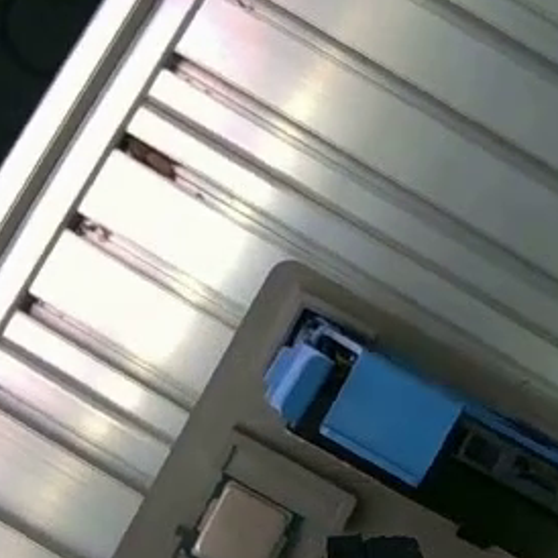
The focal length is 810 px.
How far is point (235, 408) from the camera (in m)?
0.33
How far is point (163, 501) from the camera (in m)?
0.33
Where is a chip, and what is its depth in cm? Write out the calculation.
Position in the image: (239, 532)
Edges: (205, 514), (280, 555)
Size in pixels = √((280 - 205)² + (555 - 514)²) = 85 px
True size ≈ 3.4 cm
Depth = focal length × true size / size in pixels = 810 × 3.4 / 85 = 32.4 cm
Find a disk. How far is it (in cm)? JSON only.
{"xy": [383, 414], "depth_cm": 18.3}
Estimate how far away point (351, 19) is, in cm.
34.9
